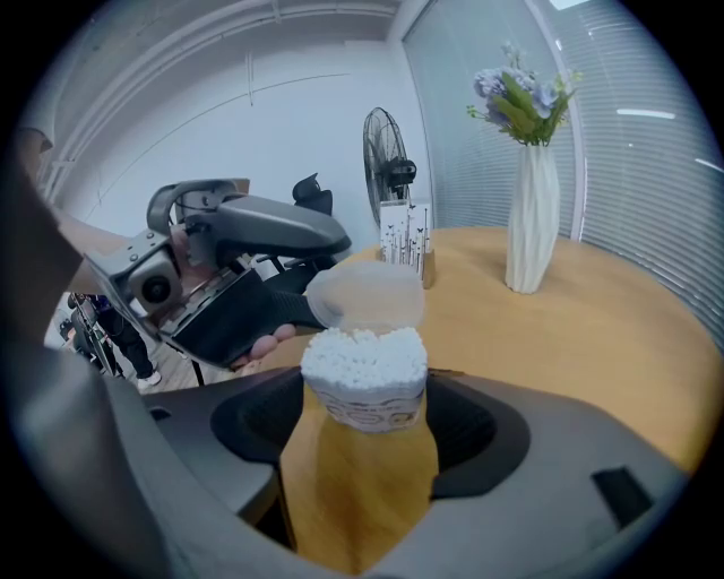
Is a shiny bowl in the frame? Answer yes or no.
no
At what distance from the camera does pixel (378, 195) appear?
roughly 1178 mm
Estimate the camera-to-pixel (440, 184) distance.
roughly 1193 mm
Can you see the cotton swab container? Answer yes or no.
yes
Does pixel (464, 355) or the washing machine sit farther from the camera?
not in this picture
